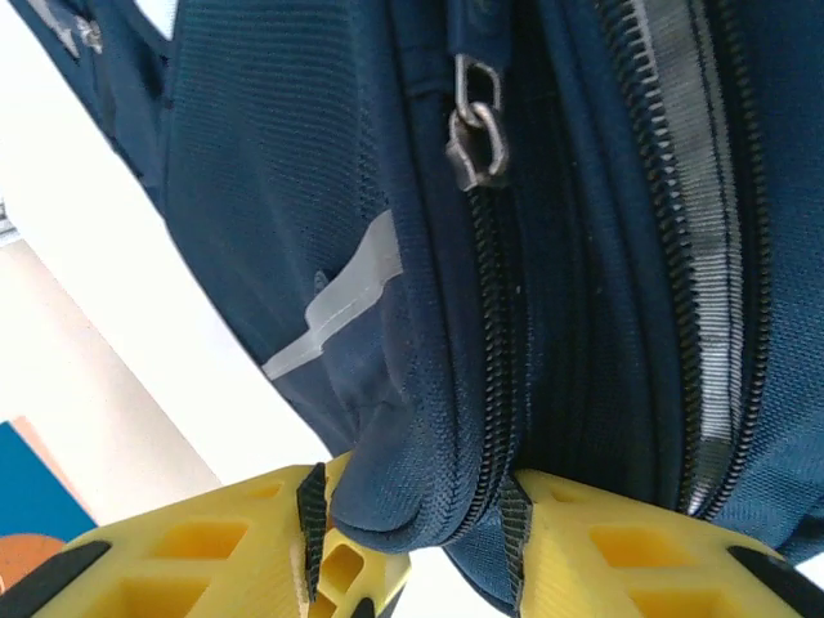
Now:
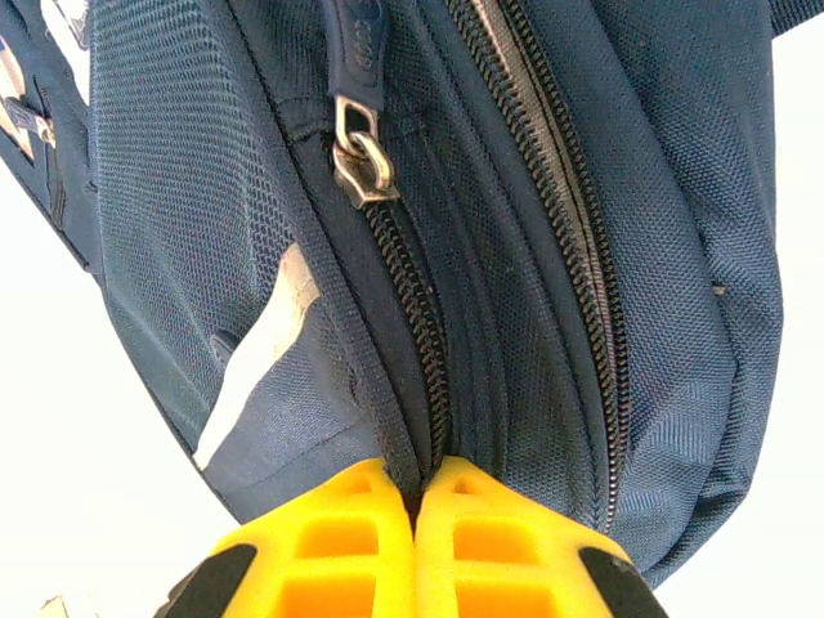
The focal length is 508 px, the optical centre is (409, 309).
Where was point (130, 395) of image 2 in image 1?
[187, 304]
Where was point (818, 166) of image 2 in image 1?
out of view
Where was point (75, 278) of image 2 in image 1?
[127, 184]
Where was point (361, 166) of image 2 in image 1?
moved
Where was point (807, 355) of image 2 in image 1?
out of view
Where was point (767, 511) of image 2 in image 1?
out of view
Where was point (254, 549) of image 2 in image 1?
on the gripper
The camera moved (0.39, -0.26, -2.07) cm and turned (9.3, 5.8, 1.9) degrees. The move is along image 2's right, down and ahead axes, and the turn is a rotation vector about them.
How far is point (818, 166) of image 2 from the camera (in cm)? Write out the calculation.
In image 1: out of view, so can't triangulate
Depth by eye ≈ 15.8 cm
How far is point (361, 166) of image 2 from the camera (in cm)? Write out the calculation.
In image 1: it moved, so can't triangulate
Depth by eye ≈ 7.6 cm
